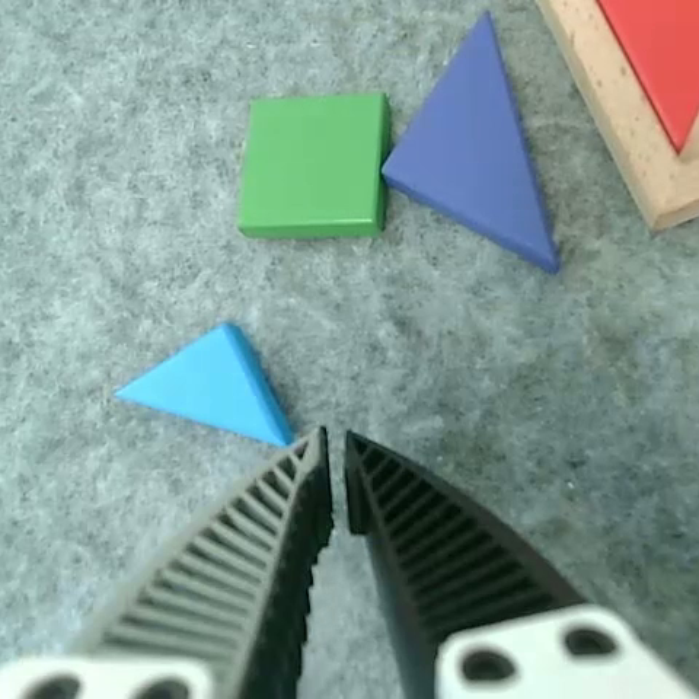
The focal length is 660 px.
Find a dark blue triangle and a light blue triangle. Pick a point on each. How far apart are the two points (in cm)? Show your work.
Dark blue triangle: at (478, 147), depth ≈ 15.5 cm
Light blue triangle: at (211, 383), depth ≈ 14.9 cm
Difference in the image plane ≈ 8.2 cm
Depth difference = 15.5 - 14.9 = 0.6 cm
Straight-line distance = √(difference in the image plane² + depth difference²) = √(8.2² + 0.6²) = 8.2 cm
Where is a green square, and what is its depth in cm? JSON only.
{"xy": [313, 163], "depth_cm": 16.1}
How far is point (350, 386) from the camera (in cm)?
15.3
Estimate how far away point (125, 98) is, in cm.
18.2
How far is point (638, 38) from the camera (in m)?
0.147
